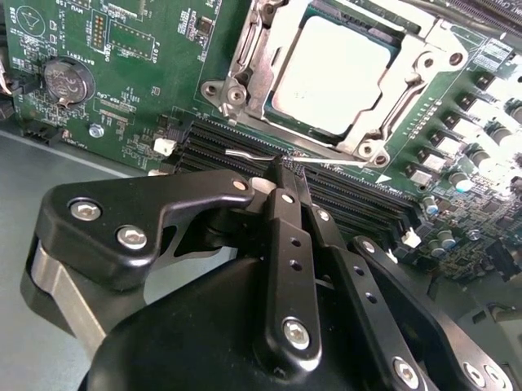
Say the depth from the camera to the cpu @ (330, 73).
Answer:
Maybe 13.8 centimetres.
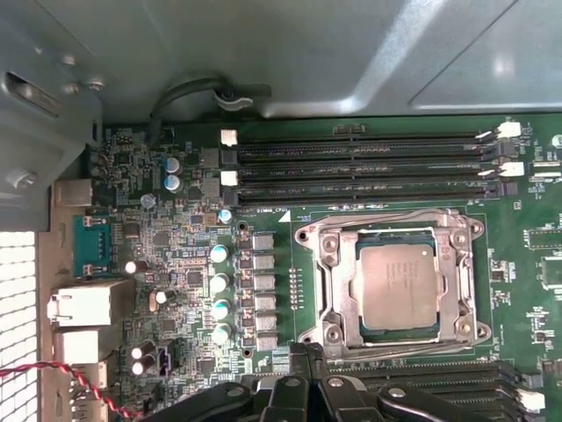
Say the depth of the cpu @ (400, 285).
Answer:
Maybe 17.8 centimetres.
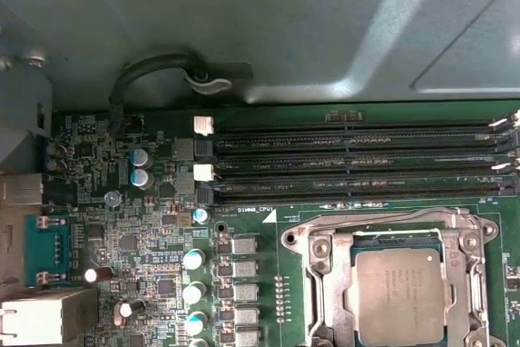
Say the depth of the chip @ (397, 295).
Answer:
Maybe 16.0 centimetres.
